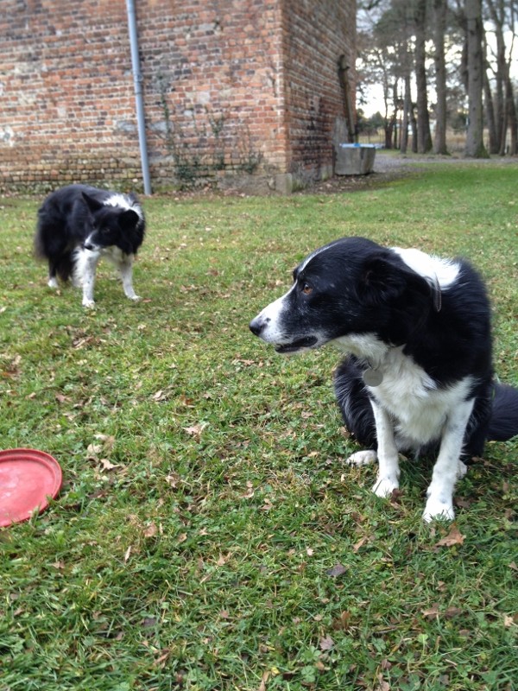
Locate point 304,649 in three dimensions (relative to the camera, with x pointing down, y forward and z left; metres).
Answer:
(1.03, 1.72, -0.15)

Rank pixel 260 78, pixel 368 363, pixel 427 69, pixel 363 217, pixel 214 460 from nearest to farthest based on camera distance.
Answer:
pixel 368 363
pixel 214 460
pixel 363 217
pixel 260 78
pixel 427 69

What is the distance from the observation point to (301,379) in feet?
11.5

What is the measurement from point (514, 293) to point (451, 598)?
12.2 ft

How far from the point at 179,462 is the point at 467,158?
23.4 m

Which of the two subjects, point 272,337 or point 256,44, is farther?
point 256,44

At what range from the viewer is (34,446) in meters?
2.87

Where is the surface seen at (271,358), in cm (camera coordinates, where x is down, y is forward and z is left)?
(10, 389, -10)

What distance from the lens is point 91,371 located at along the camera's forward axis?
12.3ft

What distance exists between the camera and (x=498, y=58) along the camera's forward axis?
82.3 ft

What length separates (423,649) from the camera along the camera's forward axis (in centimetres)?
170

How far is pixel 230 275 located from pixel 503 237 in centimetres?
406

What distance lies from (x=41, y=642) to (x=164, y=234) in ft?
22.9

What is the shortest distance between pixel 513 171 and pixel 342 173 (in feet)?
16.2

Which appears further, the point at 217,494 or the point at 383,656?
the point at 217,494

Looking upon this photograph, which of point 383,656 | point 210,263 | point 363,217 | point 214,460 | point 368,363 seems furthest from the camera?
point 363,217

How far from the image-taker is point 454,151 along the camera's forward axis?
104ft

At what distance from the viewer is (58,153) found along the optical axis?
12.0m

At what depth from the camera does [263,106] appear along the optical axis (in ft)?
35.4

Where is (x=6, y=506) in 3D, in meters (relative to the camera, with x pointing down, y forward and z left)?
(0.76, 2.38, 1.19)

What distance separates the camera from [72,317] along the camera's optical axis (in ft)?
15.3

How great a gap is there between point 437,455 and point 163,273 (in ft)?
13.9
